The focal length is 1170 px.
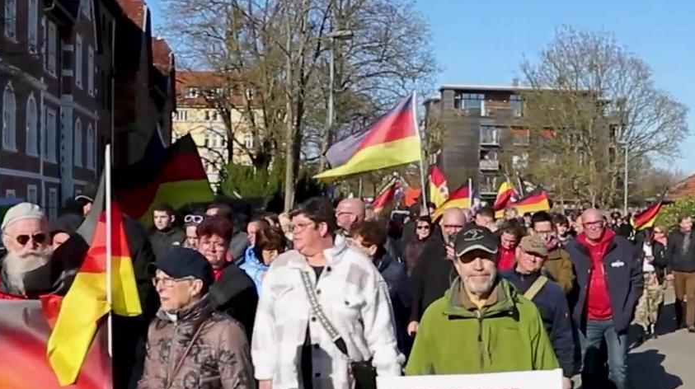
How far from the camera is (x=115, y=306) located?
5.15 metres

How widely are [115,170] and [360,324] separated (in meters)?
1.74

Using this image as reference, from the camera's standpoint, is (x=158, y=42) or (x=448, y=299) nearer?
(x=448, y=299)

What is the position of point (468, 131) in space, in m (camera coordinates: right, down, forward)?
(2.57, -1.33, 25.06)

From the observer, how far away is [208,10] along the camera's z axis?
4554 centimetres

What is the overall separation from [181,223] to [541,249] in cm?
328

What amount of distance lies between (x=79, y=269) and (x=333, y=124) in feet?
120

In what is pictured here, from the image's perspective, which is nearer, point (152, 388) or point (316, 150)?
point (152, 388)

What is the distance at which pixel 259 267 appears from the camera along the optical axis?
786cm

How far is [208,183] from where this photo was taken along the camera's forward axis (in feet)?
25.8

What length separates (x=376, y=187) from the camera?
4272 cm

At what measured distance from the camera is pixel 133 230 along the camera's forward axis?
711cm

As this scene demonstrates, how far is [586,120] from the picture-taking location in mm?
57652

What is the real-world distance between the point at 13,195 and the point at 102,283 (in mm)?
34743

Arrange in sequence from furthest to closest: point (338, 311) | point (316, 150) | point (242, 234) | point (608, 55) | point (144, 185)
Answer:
point (608, 55) → point (316, 150) → point (242, 234) → point (144, 185) → point (338, 311)

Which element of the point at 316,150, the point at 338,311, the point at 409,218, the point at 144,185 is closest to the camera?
the point at 338,311

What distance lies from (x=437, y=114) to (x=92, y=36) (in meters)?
18.7

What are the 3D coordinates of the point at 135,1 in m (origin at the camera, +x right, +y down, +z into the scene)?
(-11.87, -10.80, 66.46)

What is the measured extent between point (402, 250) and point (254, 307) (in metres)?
6.24

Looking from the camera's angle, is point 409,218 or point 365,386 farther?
point 409,218

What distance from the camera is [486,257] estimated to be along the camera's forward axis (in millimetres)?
5007

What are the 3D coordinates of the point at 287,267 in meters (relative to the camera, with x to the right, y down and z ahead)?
(-0.32, 0.39, 6.24)

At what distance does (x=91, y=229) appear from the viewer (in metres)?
5.60
